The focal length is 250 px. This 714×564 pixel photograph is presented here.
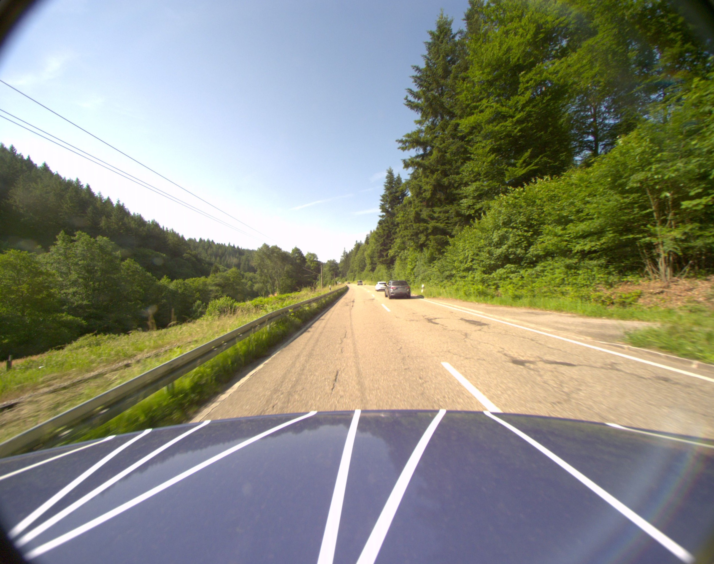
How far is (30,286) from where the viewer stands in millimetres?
29387

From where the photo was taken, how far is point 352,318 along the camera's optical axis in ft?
37.5

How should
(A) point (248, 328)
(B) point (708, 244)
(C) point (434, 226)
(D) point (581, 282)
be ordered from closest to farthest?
(A) point (248, 328) < (B) point (708, 244) < (D) point (581, 282) < (C) point (434, 226)

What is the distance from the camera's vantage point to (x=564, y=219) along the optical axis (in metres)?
13.9

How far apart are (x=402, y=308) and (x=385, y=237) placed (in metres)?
52.2

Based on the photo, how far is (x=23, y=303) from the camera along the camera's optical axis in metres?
29.1

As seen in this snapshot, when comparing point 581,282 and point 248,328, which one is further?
point 581,282

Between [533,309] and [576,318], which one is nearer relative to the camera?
[576,318]

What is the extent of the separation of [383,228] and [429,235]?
119 ft

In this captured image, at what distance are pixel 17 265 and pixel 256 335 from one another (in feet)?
149

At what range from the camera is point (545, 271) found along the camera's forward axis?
14.8m

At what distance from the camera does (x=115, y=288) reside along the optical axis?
61.1m

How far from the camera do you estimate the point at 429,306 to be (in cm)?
1512

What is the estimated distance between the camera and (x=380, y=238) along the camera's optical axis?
65.5 metres

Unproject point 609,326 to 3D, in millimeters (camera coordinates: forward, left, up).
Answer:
(7888, -7894, -1297)

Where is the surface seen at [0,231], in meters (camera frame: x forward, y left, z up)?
(79.58, 113.66, 16.97)

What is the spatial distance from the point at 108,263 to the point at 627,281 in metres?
87.3

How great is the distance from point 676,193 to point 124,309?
87.0 meters

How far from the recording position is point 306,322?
1044cm

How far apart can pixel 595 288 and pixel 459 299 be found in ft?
24.3

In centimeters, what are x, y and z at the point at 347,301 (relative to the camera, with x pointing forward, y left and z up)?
(2089, 94, -142)

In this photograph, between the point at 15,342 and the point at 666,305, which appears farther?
the point at 15,342

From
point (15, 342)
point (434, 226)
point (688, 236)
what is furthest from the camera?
point (15, 342)
